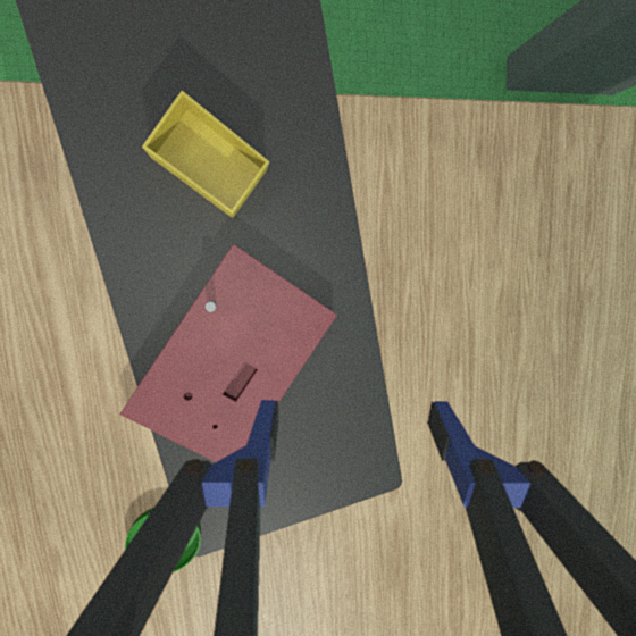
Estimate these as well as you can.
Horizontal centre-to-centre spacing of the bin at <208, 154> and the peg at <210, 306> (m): 0.122
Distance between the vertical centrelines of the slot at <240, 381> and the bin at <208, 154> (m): 0.195
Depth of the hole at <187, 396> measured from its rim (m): 0.011
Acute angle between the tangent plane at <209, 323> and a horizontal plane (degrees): 0
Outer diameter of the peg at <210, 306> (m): 0.008
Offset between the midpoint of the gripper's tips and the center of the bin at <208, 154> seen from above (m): 0.152
